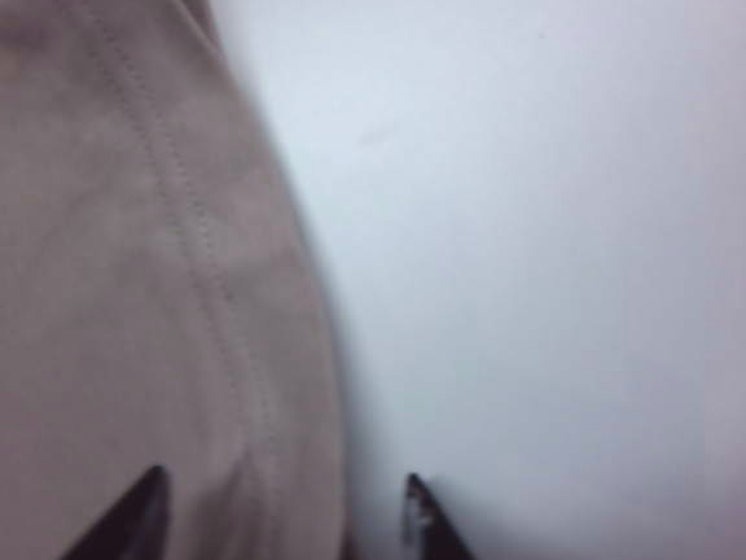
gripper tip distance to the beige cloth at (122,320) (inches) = 2.4
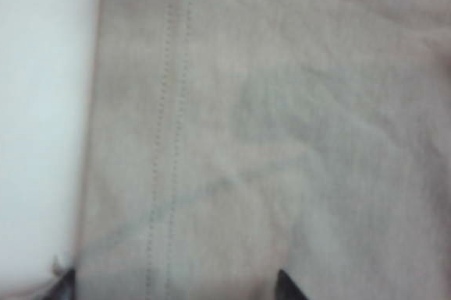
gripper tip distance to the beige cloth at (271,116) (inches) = 2.3
